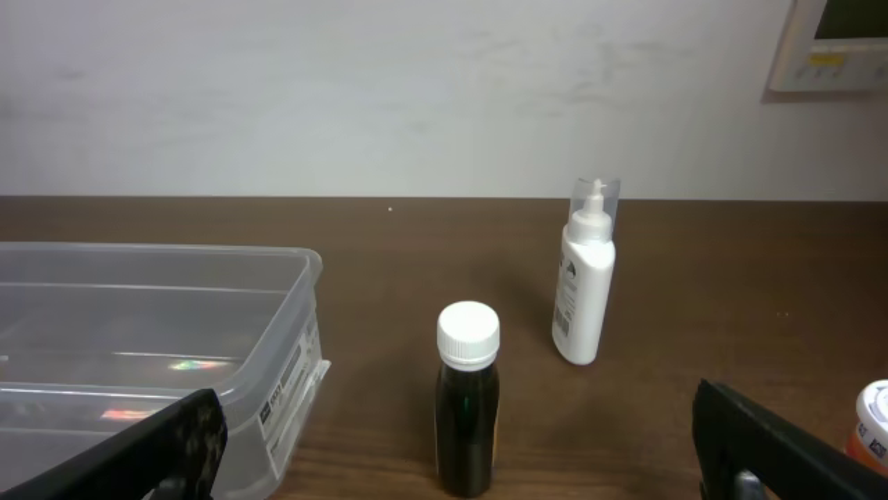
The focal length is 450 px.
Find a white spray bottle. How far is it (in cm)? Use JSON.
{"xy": [586, 275], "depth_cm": 29.8}
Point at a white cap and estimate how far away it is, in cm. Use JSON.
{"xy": [469, 334], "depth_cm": 20.6}
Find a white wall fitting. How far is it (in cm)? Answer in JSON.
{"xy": [840, 40], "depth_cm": 48.5}
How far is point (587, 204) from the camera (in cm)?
29.8
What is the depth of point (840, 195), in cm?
58.0
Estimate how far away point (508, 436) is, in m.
0.29
